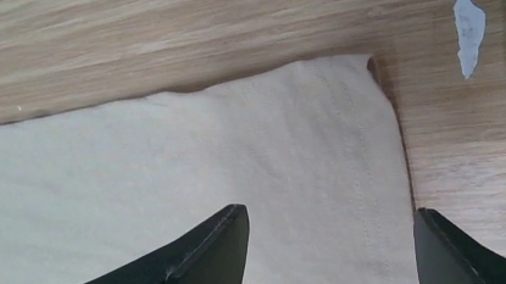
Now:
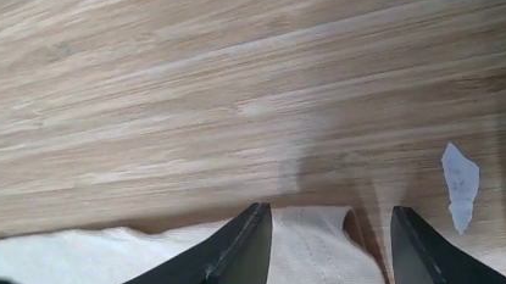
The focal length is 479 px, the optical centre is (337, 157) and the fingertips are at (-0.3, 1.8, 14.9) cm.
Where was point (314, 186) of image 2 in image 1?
[342, 41]
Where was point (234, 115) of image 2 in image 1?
out of view
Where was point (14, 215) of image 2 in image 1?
[60, 91]
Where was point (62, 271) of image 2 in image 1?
[103, 143]
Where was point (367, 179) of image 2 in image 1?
[388, 31]
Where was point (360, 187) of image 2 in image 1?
[382, 39]
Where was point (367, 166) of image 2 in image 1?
[389, 19]
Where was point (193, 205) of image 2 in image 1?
[231, 67]
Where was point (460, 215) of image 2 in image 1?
[467, 60]
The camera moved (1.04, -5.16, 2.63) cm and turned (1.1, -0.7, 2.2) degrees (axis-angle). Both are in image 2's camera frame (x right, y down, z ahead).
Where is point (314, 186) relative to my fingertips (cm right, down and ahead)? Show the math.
In image 1: (342, 41)
Lens distortion: small
Without the rotation = (342, 41) rotated by (-1.1, 0.7, -2.2) degrees = (344, 50)
Parallax in y = 50 − 186 = -136 px
Pixels from centre = 50 − 157 = -107 px
Depth = (focal length × move down − pixels from centre × move ahead) / parallax = (479 × (-5.16) − (-107) × 2.63) / (-136) = (-2471.64 − (-281.41)) / (-136) = -2190.23 / (-136) = 16.1 cm
Right of the camera = (x − centre x) × depth / focal length = (314 − 337) × 16.1 / 479 = -0.8 cm
Down from the camera = (y − centre y) × depth / focal length = (186 − 157) × 16.1 / 479 = 1.0 cm
Offset = (right, down, depth) − fingertips = (-0.8, 1.0, 16.1) − (-0.3, 1.8, 14.9) = (-0.5, -0.8, 1.2) cm
Between the fingers? maybe
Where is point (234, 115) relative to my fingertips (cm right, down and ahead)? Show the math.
In image 1: out of view, so can't triangulate
Depth by eye ≈ 16.0 cm
Right of the camera = (x − centre x) × depth / focal length = (234 − 337) × 16.0 / 479 = -3.4 cm
Down from the camera = (y − centre y) × depth / focal length = (115 − 157) × 16.0 / 479 = -1.4 cm
Offset = (right, down, depth) − fingertips = (-3.4, -1.4, 16.0) − (-0.3, 1.8, 14.9) = (-3.1, -3.2, 1.1) cm
Between the fingers? no
